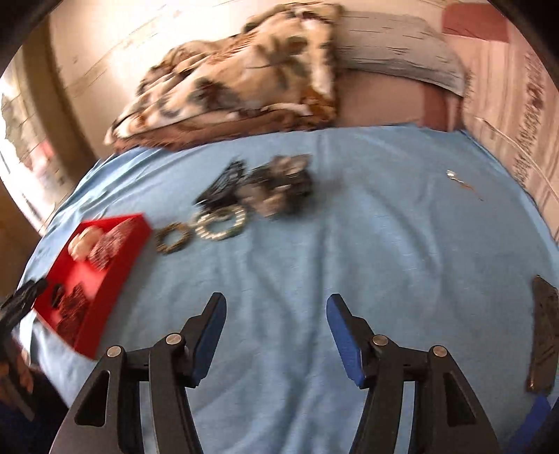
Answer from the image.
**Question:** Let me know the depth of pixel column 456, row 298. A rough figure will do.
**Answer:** From the lens, pixel column 456, row 298 is about 16 centimeters away.

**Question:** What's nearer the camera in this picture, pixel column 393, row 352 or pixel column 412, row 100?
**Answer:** Comparing pixel column 393, row 352 and pixel column 412, row 100, the smaller distance from the camera belongs to pixel column 393, row 352.

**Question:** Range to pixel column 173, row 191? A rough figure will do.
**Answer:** Seen from the camera, pixel column 173, row 191 lies at a depth of 38 centimeters.

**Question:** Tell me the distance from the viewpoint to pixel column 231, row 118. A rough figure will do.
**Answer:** Pixel column 231, row 118 appears at a camera distance of 47 centimeters.

